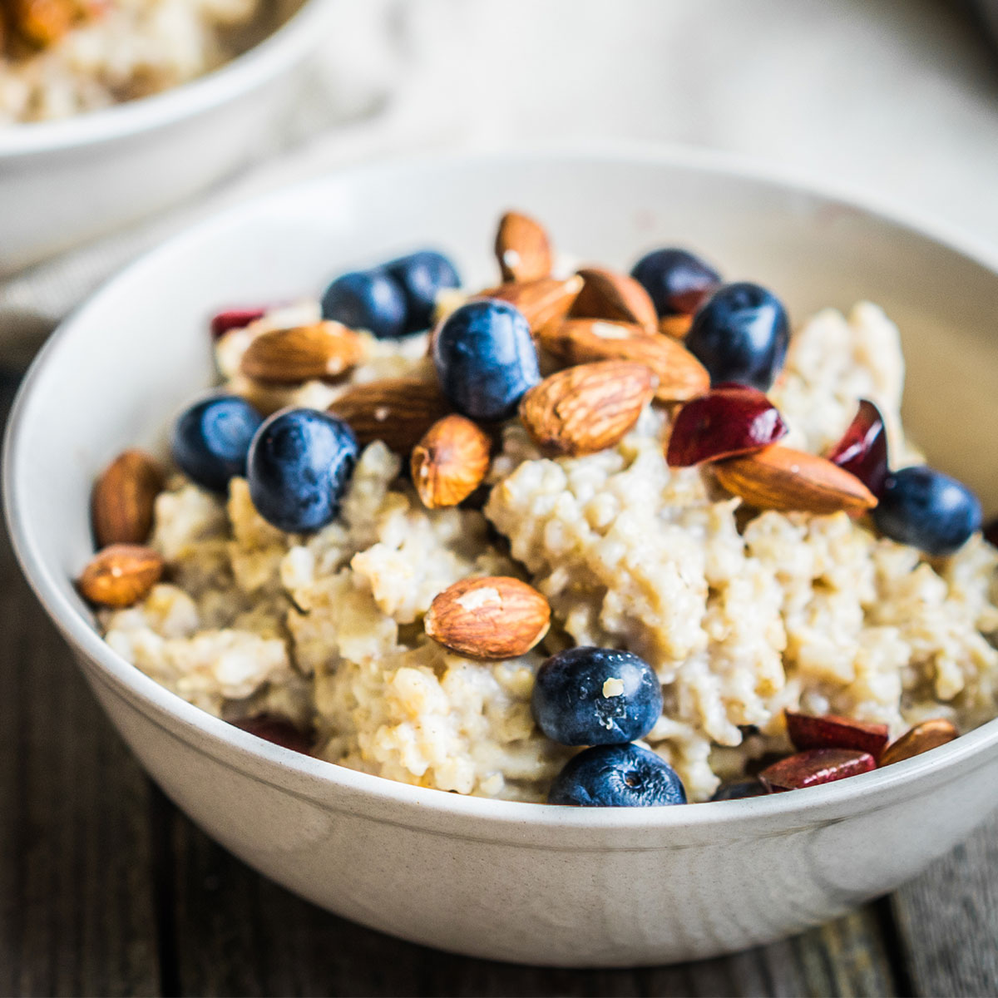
The real-world width of the cluster of blueberries at pixel (607, 728) is close to 1.3 centimeters.
The maximum extent of the almond at pixel (628, 348) is roughly 2.2 centimeters.
The span of the blueberry at pixel (617, 779) along its longest direction is 1.4 centimeters.
In real life, the red dried fruit piece at pixel (815, 768) is about 1.3 centimeters long.
